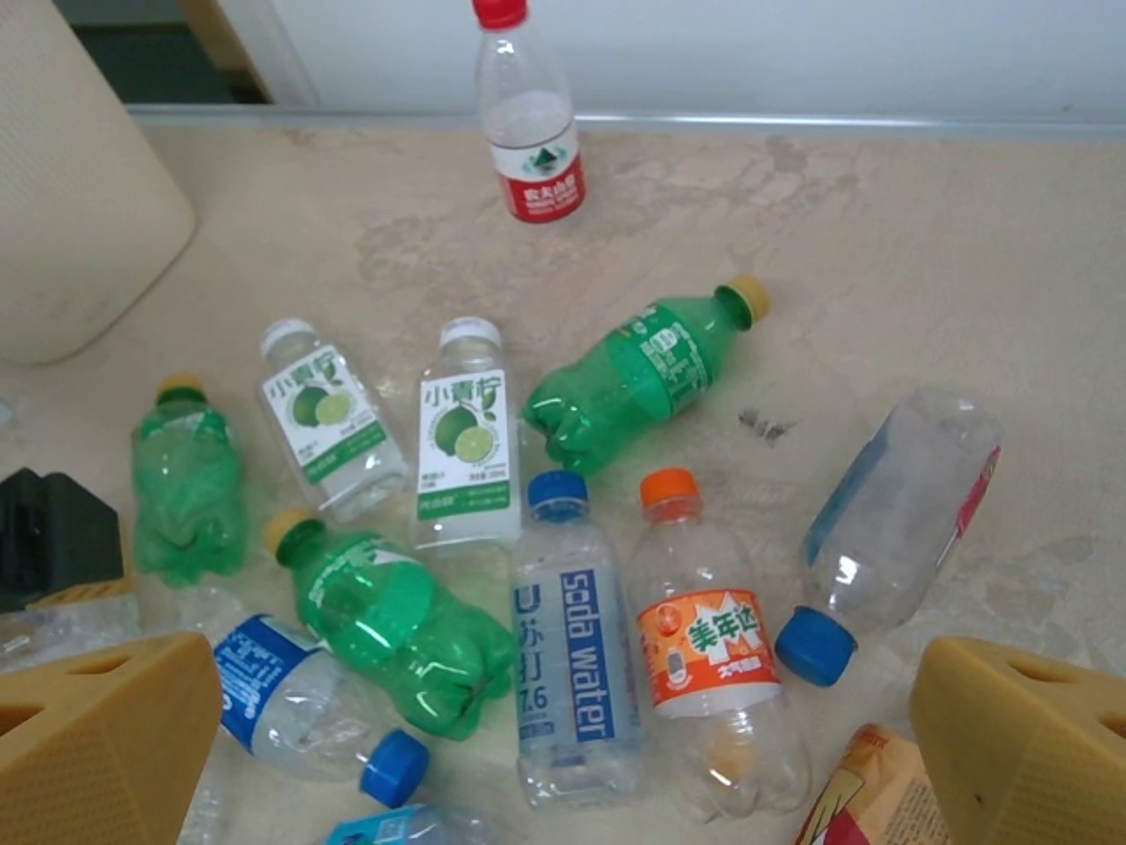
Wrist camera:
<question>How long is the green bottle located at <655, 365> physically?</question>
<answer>Around 15.8 cm</answer>
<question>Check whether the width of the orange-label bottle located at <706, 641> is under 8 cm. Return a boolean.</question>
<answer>True</answer>
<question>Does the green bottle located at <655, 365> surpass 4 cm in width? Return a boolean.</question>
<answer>True</answer>
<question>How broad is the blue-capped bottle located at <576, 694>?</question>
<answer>Around 5.0 cm</answer>
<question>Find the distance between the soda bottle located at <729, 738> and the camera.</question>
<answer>Around 28.1 cm</answer>
